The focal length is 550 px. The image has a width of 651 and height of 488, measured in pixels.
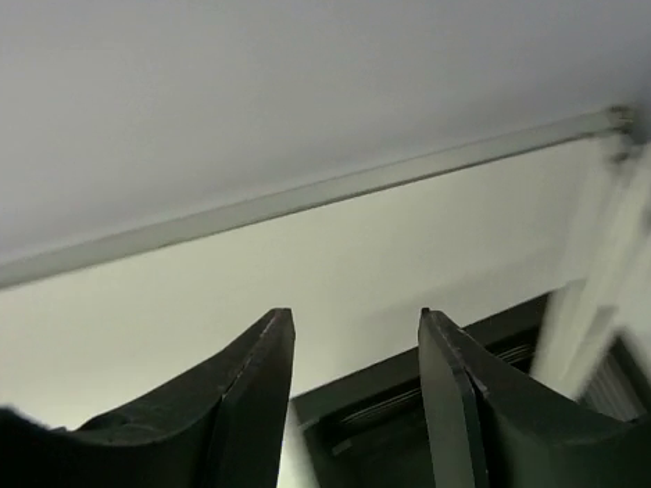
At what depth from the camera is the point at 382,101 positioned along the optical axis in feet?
1.466

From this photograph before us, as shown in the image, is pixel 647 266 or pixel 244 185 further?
pixel 244 185

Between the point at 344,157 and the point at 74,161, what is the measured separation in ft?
0.737

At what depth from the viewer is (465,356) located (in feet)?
0.335

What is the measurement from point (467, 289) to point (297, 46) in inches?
9.00

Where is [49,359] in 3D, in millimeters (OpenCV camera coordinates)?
(-235, 99, 475)

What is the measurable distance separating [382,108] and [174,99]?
0.166m

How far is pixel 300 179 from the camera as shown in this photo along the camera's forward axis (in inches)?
20.32

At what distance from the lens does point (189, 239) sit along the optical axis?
1.674 feet

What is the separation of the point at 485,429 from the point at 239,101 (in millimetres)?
377

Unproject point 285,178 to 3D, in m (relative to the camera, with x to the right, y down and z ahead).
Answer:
(-0.037, -0.061, 0.512)

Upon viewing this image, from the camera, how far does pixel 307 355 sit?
1.443 ft

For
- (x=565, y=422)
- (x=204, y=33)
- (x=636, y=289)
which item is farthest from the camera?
(x=636, y=289)

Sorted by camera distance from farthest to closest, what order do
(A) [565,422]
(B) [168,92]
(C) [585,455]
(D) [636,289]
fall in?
(D) [636,289] > (B) [168,92] > (A) [565,422] > (C) [585,455]

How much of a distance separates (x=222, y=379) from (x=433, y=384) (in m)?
0.043

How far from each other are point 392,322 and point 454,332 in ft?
1.066

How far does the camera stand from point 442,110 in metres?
0.472

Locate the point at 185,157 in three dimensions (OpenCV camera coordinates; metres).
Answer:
(-0.115, -0.072, 0.457)

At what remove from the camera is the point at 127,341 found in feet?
1.543

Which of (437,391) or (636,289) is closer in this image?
(437,391)

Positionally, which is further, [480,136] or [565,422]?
[480,136]

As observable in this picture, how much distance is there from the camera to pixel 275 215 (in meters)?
0.508

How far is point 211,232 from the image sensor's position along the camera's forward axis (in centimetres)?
51.2
